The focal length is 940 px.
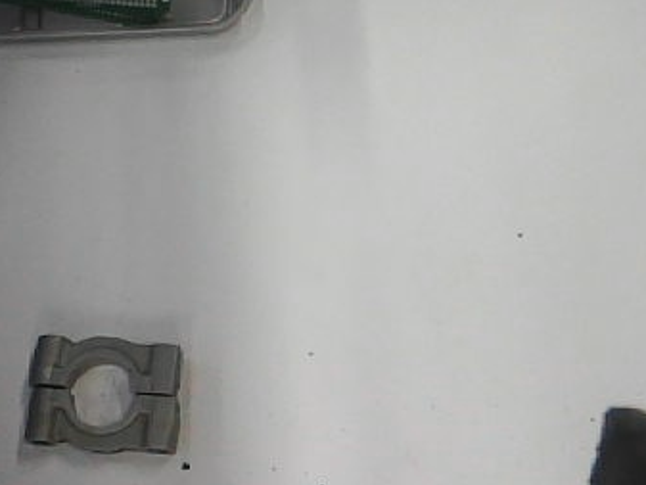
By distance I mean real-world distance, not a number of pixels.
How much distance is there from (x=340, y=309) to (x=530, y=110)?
11.5cm

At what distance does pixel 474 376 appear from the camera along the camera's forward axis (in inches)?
13.49

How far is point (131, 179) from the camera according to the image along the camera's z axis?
0.37 metres

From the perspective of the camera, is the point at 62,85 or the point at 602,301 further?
the point at 62,85

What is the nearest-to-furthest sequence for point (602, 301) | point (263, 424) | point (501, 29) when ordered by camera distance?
1. point (263, 424)
2. point (602, 301)
3. point (501, 29)

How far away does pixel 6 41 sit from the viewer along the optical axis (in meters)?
0.39

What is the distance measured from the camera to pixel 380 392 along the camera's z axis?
33.9 centimetres

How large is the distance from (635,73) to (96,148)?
22.0cm

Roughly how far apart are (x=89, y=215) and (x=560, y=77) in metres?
0.20

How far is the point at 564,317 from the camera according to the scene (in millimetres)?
353

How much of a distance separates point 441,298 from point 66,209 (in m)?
0.15

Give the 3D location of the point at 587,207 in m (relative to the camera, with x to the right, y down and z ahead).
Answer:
(0.100, -0.013, 0.371)

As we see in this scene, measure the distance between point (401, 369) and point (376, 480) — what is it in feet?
0.14

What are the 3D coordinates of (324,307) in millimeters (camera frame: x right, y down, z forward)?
(1, 24, 351)

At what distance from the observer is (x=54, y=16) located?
1.303 feet

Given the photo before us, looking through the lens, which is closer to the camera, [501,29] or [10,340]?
[10,340]

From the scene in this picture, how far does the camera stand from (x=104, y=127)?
0.38m

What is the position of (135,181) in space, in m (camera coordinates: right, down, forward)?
(-0.075, -0.025, 0.370)

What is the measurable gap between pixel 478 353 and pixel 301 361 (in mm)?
64

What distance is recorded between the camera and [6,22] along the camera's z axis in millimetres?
396

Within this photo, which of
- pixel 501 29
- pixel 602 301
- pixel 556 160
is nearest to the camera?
pixel 602 301

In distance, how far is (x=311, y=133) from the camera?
381 mm

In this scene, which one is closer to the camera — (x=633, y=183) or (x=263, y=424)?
(x=263, y=424)
